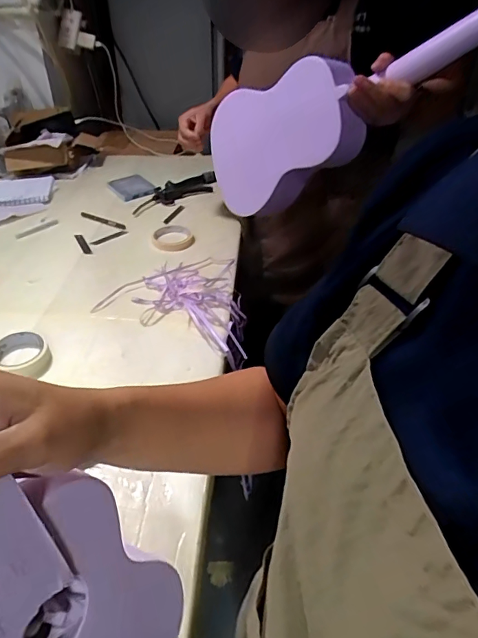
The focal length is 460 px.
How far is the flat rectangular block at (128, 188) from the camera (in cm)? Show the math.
Opposite edges: (107, 184), (154, 188)
Physical span ≈ 12.6 cm
Apparent span = √((154 − 107)² + (188 − 184)²) = 47 px
Distance = focal length × physical span ÷ apparent span = 460 × 12.6 ÷ 47 = 123.3 cm
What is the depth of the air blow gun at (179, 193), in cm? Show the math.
Opposite edges: (133, 212), (213, 190)
Physical span ≈ 21.2 cm
Apparent span = √((213 − 133)² + (212 − 190)²) = 83 px
Distance = focal length × physical span ÷ apparent span = 460 × 21.2 ÷ 83 = 117.5 cm
